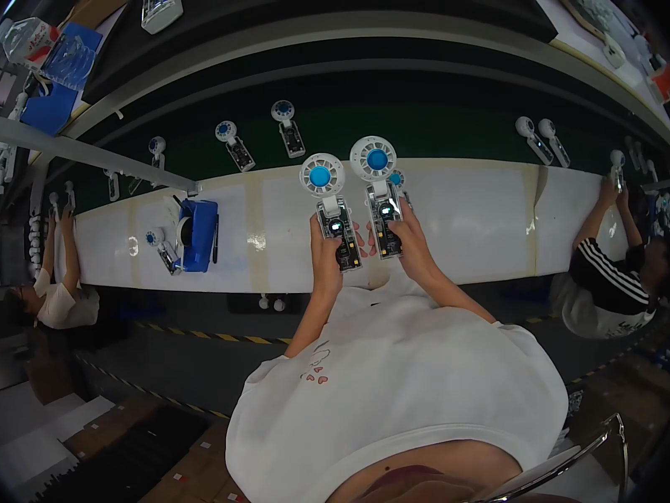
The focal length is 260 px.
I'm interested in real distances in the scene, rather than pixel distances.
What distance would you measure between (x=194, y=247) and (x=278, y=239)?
0.773 ft

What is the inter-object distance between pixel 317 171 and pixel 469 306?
0.313 metres

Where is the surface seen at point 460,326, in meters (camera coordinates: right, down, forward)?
(0.157, 0.093, 0.284)

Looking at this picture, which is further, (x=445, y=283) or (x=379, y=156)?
(x=445, y=283)

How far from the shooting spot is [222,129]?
61.4 cm

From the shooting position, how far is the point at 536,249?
59.2cm

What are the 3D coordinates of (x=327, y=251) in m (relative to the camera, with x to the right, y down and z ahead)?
(-0.011, 0.000, 0.351)

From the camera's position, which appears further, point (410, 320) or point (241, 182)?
point (241, 182)

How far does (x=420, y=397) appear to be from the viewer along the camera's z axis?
0.204 meters

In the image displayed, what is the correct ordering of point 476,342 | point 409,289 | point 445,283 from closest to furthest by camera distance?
point 476,342 → point 445,283 → point 409,289

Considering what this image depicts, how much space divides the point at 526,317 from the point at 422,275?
1434 millimetres

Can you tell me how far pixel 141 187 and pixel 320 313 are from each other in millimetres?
818

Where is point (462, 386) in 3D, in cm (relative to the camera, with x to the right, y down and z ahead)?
(12.2, 12.8, 19.8)

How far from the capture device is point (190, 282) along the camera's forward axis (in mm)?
696

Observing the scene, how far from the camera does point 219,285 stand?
2.251 feet

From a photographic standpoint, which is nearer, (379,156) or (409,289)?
(379,156)

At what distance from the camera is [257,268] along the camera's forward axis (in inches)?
26.47

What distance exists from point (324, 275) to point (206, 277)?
1.647ft

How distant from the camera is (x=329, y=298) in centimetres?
37.0

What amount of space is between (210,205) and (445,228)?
0.634m

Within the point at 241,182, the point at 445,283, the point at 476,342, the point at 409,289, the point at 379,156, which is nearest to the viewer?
the point at 476,342

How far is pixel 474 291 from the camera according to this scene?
128.8 centimetres

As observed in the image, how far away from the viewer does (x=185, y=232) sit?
1.935ft
